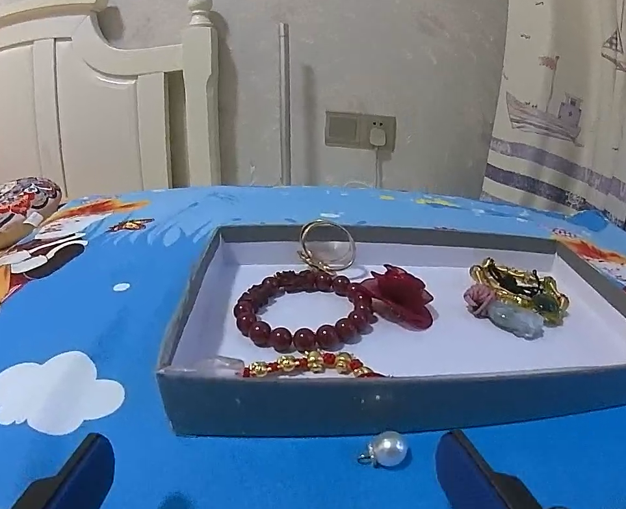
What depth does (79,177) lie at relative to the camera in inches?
37.61

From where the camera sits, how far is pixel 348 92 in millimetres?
942

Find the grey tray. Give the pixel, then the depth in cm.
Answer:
[408,402], 14.2 cm

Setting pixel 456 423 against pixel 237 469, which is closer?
pixel 237 469

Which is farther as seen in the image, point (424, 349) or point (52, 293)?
point (52, 293)

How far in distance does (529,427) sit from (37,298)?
0.325m

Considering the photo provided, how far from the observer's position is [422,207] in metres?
0.484

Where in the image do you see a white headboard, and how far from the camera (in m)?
(28, 94), 0.853 m

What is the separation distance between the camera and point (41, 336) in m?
0.203

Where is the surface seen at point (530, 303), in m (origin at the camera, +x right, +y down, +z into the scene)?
(0.143, 0.026, 0.234)

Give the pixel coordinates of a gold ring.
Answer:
(326, 245)

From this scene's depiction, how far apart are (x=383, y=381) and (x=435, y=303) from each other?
12.8cm

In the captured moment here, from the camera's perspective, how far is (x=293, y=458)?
0.138 metres

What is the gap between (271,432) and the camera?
0.145 m

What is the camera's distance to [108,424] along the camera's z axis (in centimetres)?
14.5

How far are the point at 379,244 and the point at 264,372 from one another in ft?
0.512

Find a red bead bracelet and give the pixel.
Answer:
(302,320)

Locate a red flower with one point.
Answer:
(398,303)

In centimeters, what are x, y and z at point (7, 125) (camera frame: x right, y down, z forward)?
(-86.1, -42.9, 87.8)

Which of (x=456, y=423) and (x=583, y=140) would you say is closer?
(x=456, y=423)

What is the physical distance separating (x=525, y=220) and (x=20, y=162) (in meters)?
1.227

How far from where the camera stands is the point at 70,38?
80.7 centimetres
